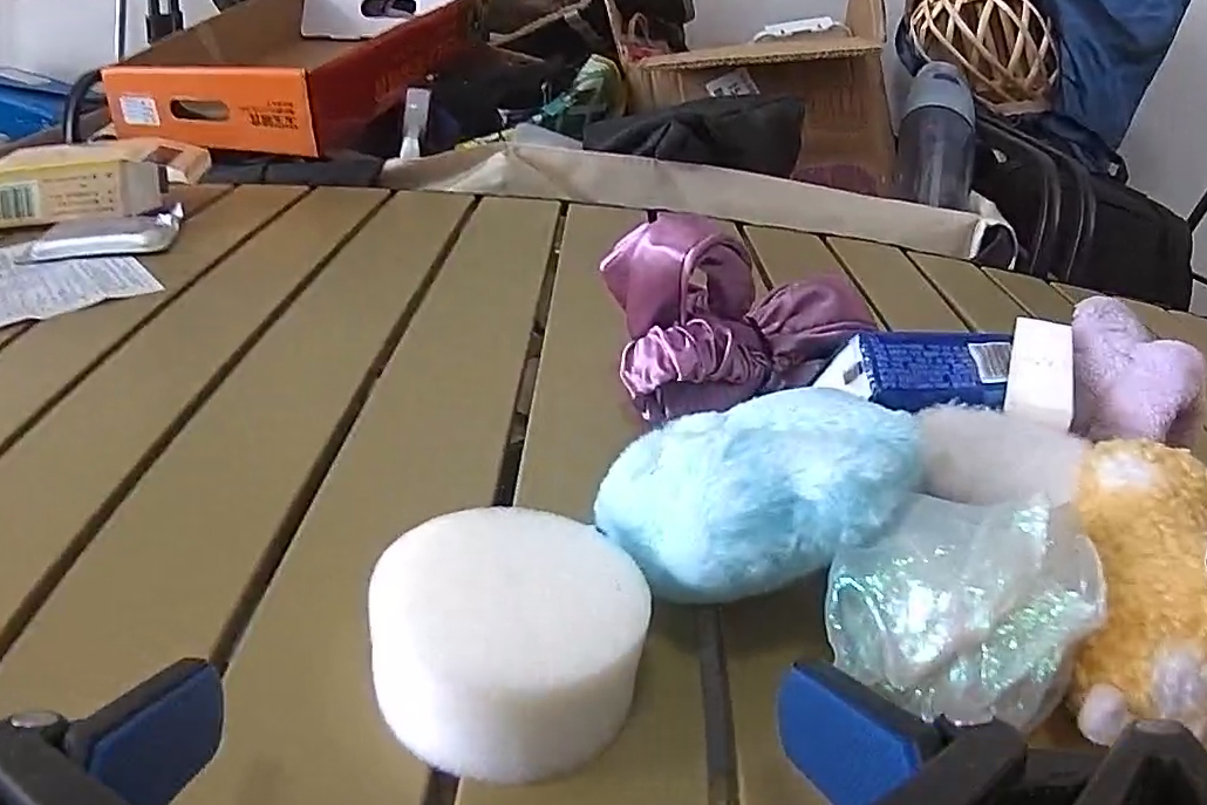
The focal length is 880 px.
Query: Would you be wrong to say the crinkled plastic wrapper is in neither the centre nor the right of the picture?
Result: yes
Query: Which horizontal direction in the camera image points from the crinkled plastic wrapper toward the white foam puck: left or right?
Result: left
